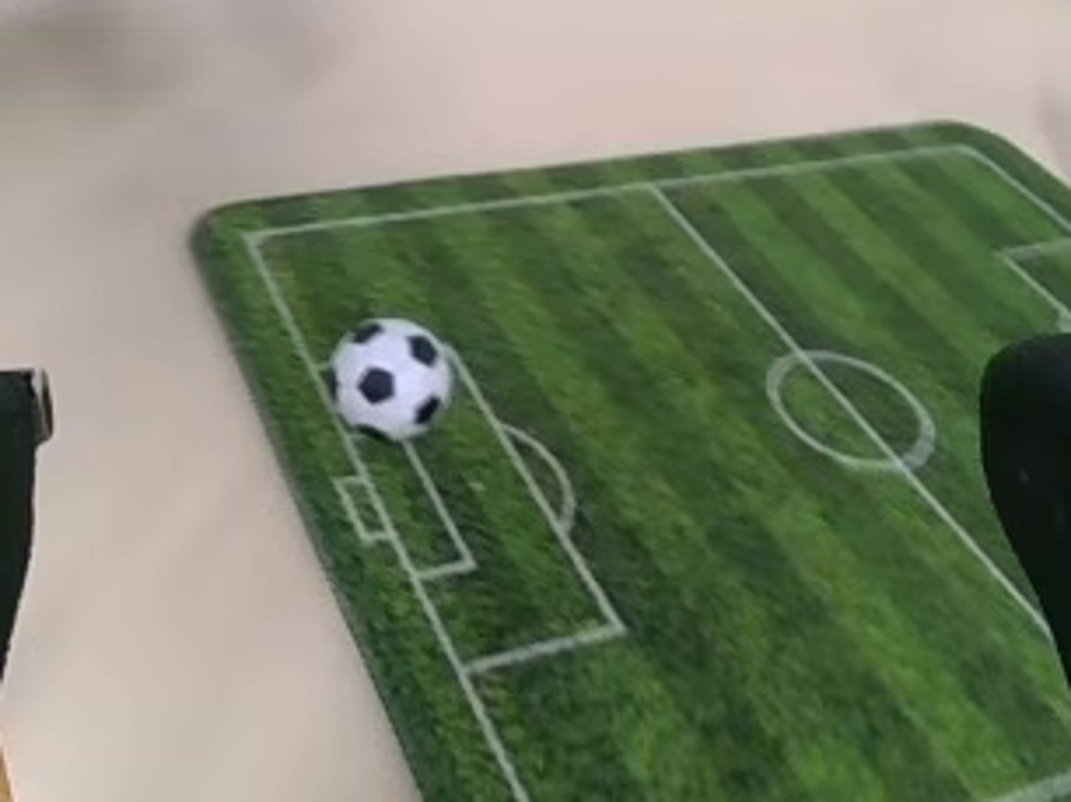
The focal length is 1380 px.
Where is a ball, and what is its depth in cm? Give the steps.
Position in the image: (390, 369)
Edges: (330, 379), (453, 379)
Apparent span = 453 - 330 = 123 px
True span ≈ 2.3 cm
Depth = focal length × true span / apparent span = 1380 × 2.3 / 123 = 25.8 cm
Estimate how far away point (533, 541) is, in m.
0.243
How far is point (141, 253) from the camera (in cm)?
29.8
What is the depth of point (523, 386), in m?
0.276
